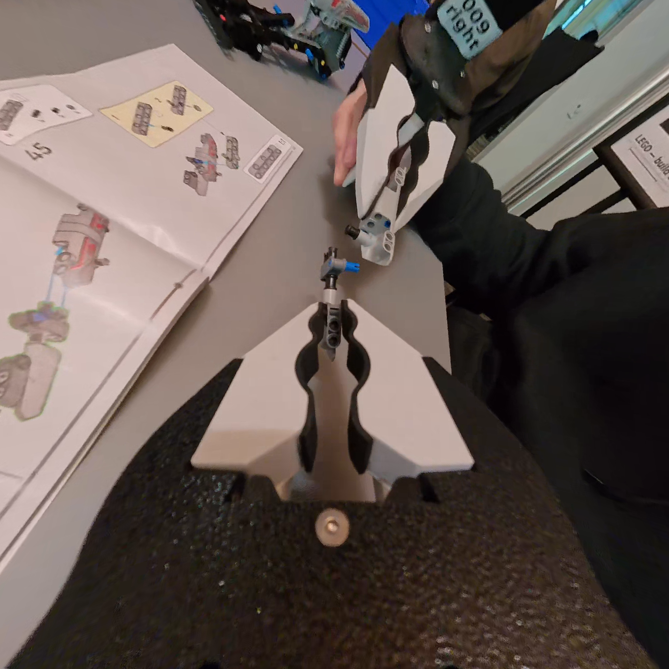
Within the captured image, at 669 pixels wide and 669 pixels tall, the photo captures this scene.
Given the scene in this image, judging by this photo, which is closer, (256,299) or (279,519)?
(279,519)

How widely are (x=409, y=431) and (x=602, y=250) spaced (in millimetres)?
358

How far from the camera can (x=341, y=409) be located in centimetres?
17.7

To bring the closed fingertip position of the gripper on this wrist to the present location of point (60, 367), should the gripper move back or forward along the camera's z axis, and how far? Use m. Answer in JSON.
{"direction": "back", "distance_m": 0.051}

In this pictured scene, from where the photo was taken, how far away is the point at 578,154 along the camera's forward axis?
119.99 inches

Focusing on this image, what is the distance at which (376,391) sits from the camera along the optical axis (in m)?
0.08

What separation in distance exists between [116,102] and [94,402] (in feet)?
0.63

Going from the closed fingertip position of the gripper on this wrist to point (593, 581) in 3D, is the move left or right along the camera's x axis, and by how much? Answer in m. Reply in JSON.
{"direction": "right", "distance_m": 0.044}

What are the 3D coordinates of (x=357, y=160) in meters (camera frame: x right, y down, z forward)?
(0.014, -0.109, 0.176)

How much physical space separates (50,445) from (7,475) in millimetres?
12

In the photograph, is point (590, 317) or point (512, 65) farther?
point (512, 65)

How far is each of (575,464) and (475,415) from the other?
207 mm

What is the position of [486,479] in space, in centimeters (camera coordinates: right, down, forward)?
(3.3, 3.2, 6.1)

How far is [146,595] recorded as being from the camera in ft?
0.14

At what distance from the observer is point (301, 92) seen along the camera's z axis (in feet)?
1.08

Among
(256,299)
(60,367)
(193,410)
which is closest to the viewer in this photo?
(193,410)

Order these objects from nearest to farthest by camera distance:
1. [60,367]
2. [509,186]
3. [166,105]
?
[60,367], [166,105], [509,186]

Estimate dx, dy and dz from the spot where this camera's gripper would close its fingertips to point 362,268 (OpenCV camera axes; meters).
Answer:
(0.025, -0.045, 0.099)

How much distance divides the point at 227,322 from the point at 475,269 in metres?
0.32

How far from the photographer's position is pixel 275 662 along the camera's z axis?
0.04m

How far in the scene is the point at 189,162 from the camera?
0.618ft

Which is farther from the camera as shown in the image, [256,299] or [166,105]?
[166,105]

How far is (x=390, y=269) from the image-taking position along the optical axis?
27.7 cm

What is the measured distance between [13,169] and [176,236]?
0.201 ft

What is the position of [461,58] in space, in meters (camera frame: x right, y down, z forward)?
(0.096, -0.209, 0.213)

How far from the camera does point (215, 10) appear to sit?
0.865 ft

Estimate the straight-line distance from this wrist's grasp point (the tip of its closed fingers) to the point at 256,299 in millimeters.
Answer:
55
